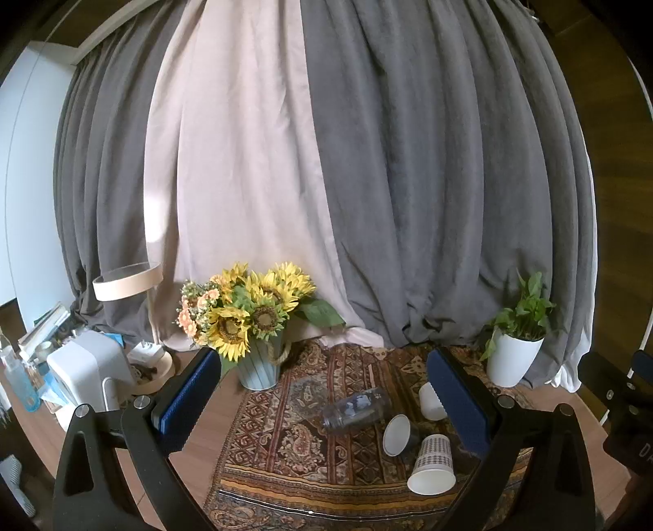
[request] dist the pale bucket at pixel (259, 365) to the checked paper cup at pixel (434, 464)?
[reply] Approximately 37.9 centimeters
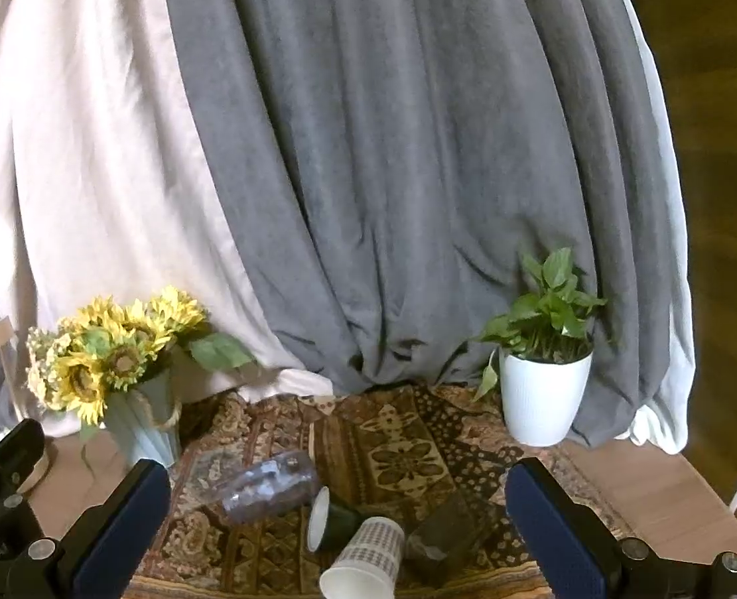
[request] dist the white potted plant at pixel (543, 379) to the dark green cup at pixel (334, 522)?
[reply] Approximately 31.6 centimeters
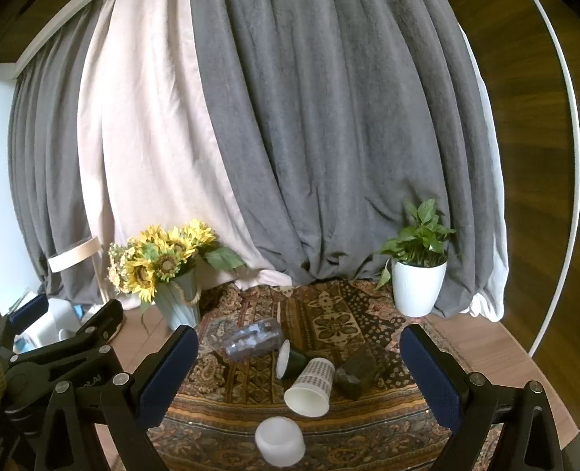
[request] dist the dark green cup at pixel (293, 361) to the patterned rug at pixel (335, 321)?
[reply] Approximately 20.4 centimeters
